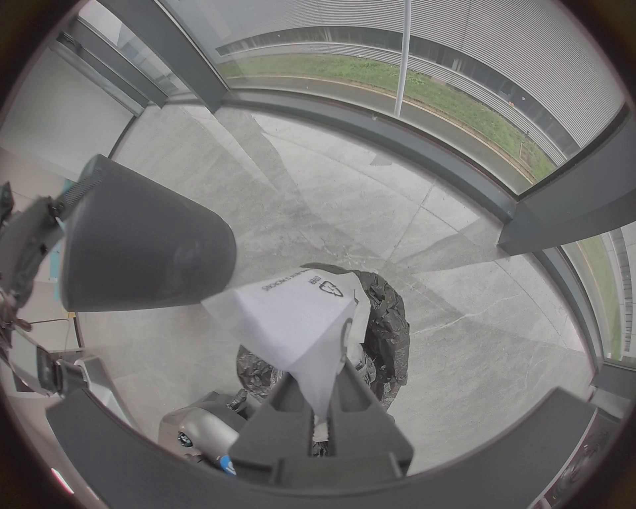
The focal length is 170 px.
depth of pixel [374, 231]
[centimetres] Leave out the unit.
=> 38.1
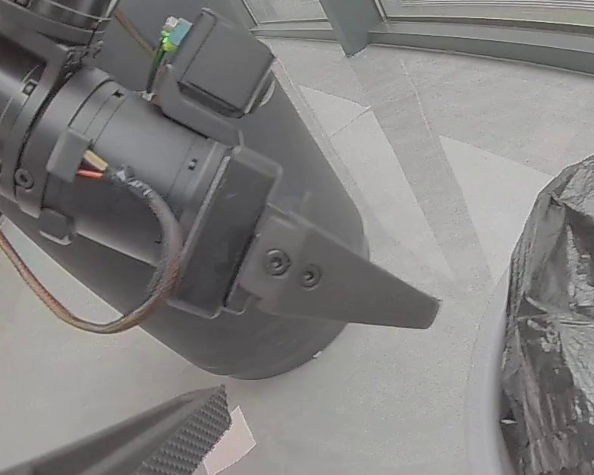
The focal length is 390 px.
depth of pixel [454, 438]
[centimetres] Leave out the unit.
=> 33.2
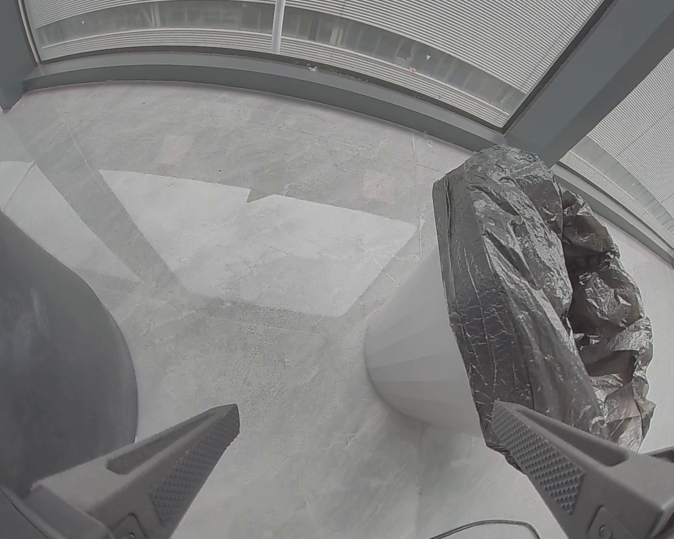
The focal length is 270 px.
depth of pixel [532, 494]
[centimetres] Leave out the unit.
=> 24.6
